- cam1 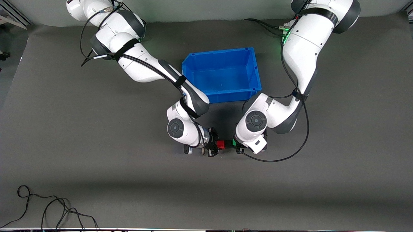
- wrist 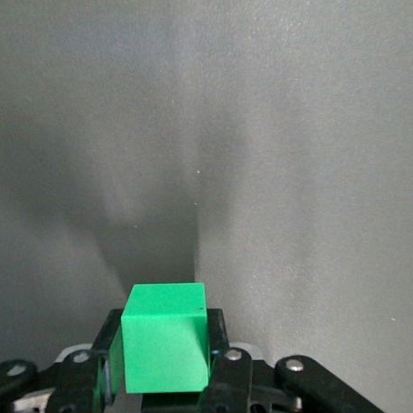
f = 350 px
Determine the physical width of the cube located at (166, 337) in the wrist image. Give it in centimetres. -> 3.3 cm
